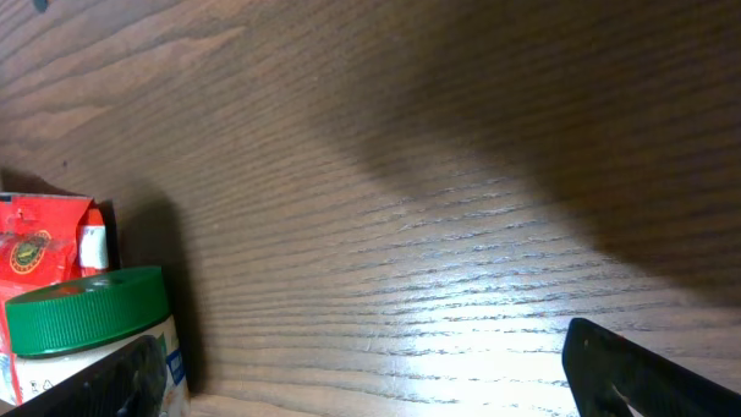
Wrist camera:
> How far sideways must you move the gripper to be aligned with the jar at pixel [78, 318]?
That's 4.6 inches to the left.
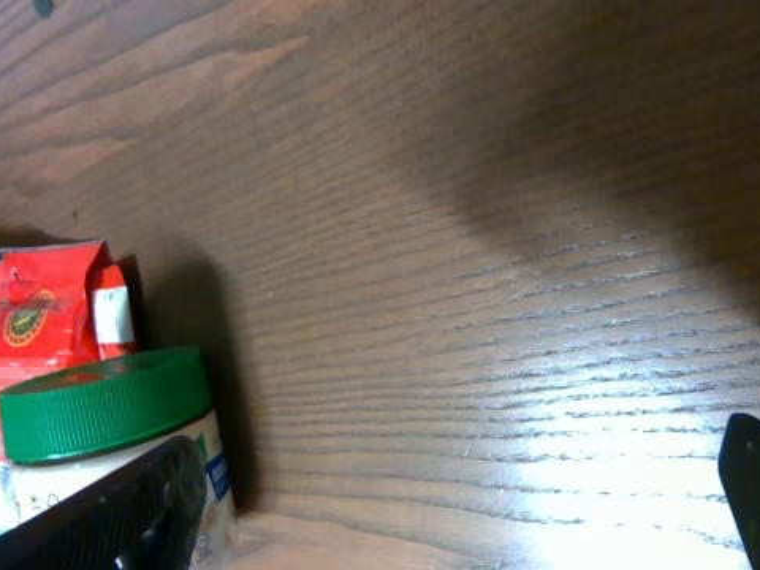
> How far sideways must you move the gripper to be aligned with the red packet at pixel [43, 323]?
That's 7.2 inches to the left.
